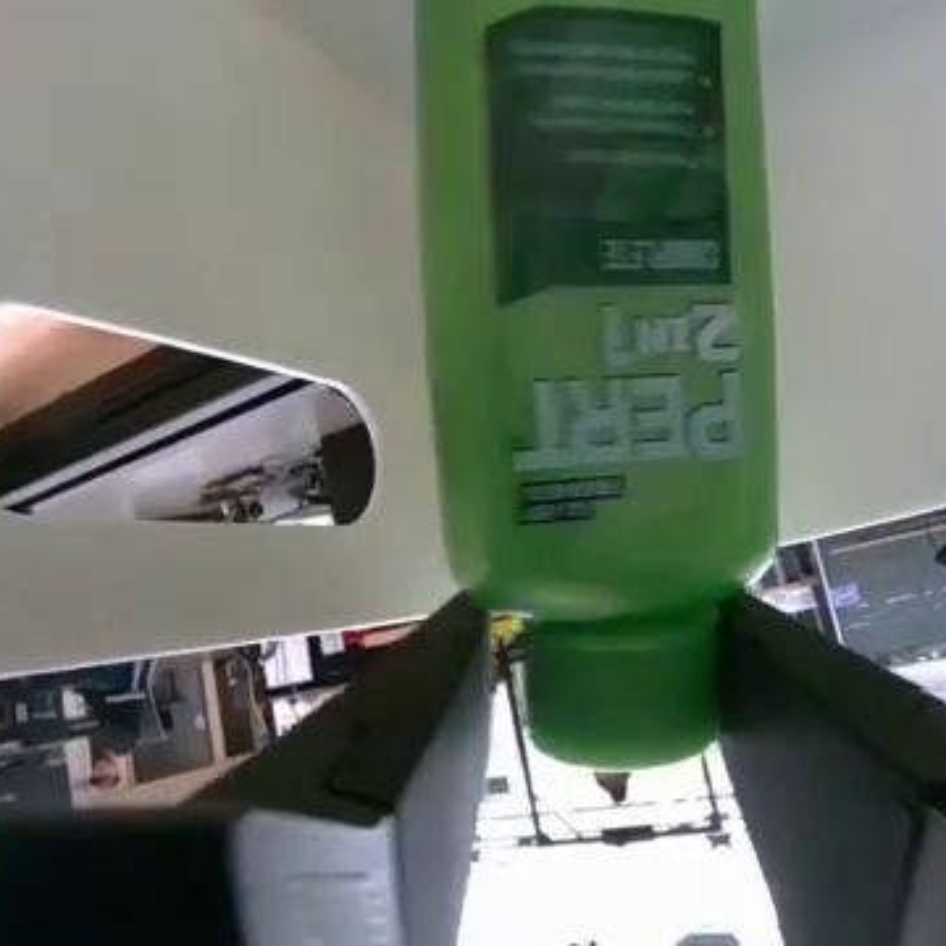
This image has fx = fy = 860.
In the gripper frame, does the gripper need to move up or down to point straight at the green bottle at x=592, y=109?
up
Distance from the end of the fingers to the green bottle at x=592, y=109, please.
6.1 centimeters
